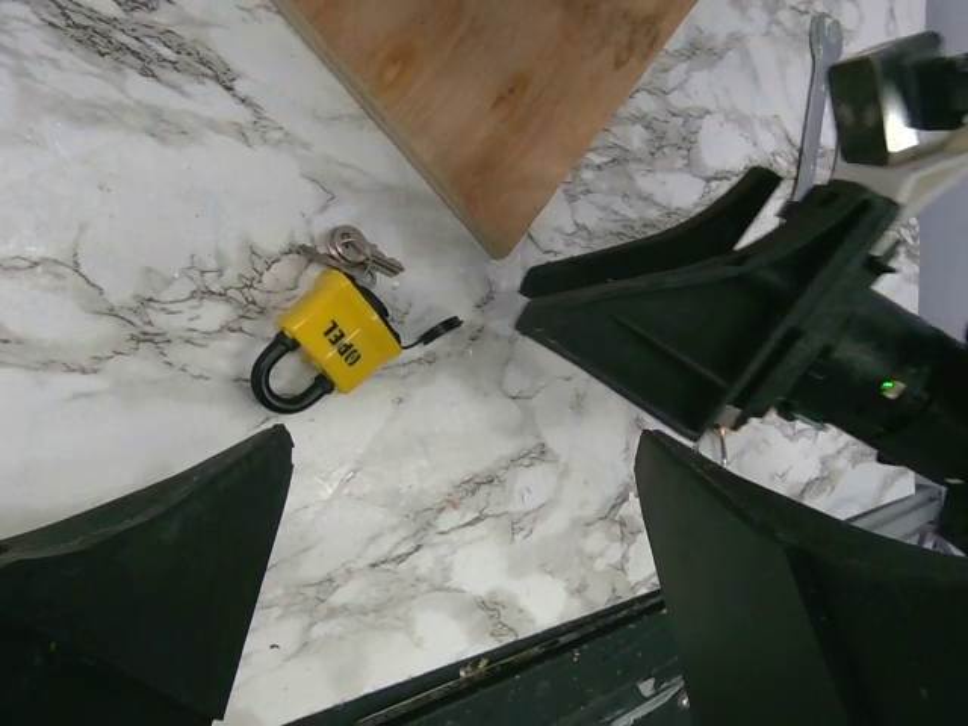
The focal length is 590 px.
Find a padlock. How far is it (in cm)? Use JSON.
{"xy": [338, 324], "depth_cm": 25.8}
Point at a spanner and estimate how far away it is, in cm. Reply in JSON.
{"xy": [825, 29], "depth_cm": 53.6}
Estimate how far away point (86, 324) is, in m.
0.23
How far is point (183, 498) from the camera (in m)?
0.10
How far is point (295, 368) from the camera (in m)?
0.28
